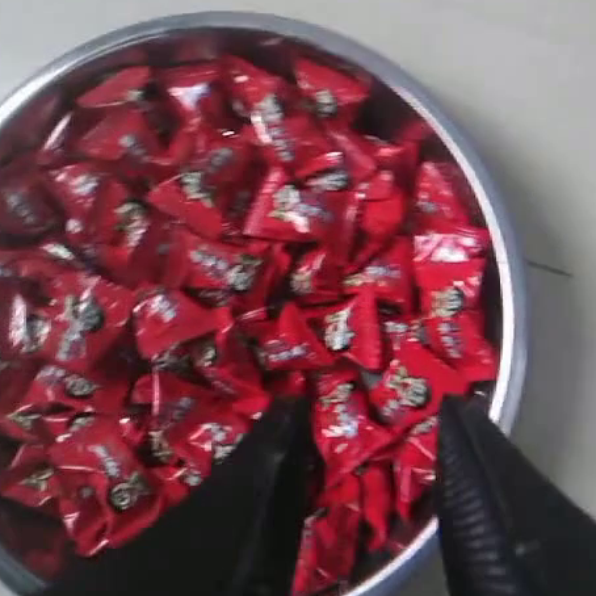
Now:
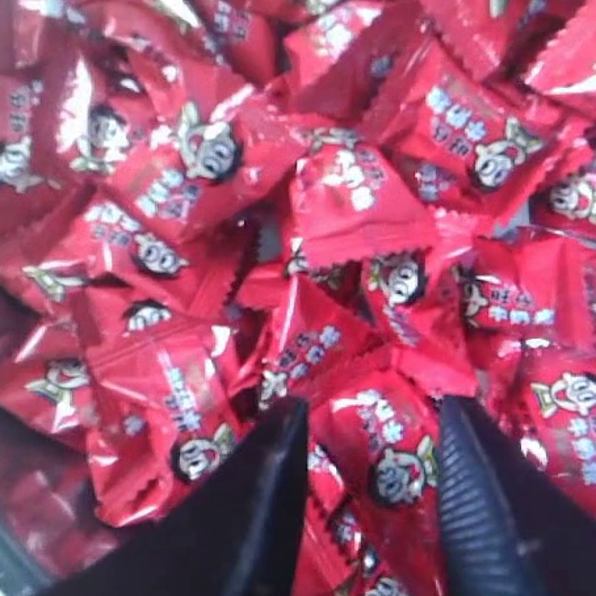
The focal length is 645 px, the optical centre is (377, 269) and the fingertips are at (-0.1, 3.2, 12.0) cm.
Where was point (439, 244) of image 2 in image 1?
[218, 327]
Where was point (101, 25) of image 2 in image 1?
[19, 272]
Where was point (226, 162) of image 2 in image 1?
[96, 318]
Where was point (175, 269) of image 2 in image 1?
[91, 391]
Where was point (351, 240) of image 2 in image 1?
[167, 337]
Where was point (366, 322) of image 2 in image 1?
[209, 390]
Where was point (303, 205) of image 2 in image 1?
[140, 328]
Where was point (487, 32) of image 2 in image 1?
[210, 215]
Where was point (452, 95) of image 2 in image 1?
[202, 251]
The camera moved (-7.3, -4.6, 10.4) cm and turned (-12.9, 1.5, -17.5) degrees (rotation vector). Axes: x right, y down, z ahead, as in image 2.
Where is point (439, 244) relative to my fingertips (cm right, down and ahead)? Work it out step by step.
Same point in image 1: (218, 327)
Lens distortion: small
Without the rotation = (218, 327) rotated by (12.9, -1.5, 17.5) degrees = (210, 129)
Parallax in x = 210 - 439 = -229 px
Pixels from centre = 210 - 377 = -167 px
Depth = (focal length * move right - pixels from centre * move ahead) / parallax = (645 * (-7.3) - (-167) * 10.4) / (-229) = (-4708.5 - (-1736.8)) / (-229) = -2971.7 / (-229) = 13.0 cm
Right of the camera = (x - centre x) * depth / focal length = (439 - 377) * 13.0 / 645 = 1.2 cm
Down from the camera = (y - centre y) * depth / focal length = (244 - 269) * 13.0 / 645 = -0.5 cm
Offset = (right, down, depth) - fingertips = (1.2, -0.5, 13.0) - (-0.1, 3.2, 12.0) = (1.3, -3.7, 1.0) cm
Between the fingers? no
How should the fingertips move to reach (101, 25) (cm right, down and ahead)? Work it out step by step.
Same point in image 1: (19, 272)
Lens distortion: small
Without the rotation = (19, 272) rotated by (12.9, -1.5, 17.5) degrees = (20, 7)
Parallax in x = 20 - 101 = -81 px
Pixels from centre = 20 - 377 = -357 px
Depth = (focal length * move right - pixels from centre * move ahead) / parallax = (645 * (-7.3) - (-357) * 10.4) / (-81) = (-4708.5 - (-3712.8)) / (-81) = -995.7 / (-81) = 12.3 cm
Right of the camera = (x - centre x) * depth / focal length = (101 - 377) * 12.3 / 645 = -5.3 cm
Down from the camera = (y - centre y) * depth / focal length = (25 - 269) * 12.3 / 645 = -4.7 cm
Offset = (right, down, depth) - fingertips = (-5.3, -4.7, 12.3) - (-0.1, 3.2, 12.0) = (-5.2, -7.9, 0.3) cm
Between the fingers? no
